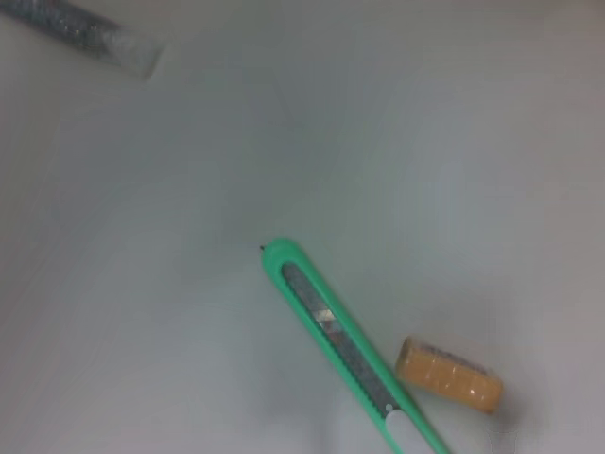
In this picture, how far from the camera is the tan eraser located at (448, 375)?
18.9 centimeters

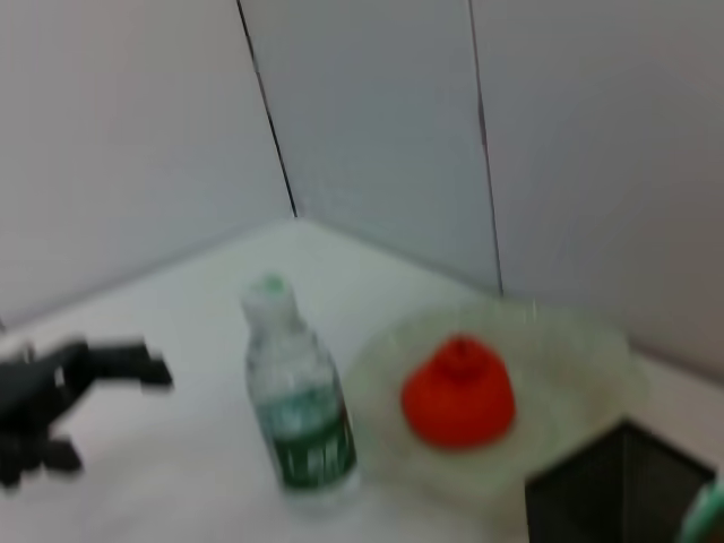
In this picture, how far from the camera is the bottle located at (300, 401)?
42.6 centimeters

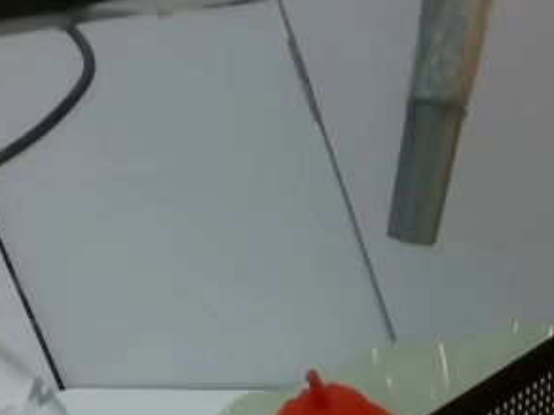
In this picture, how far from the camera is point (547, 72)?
52.2 centimeters

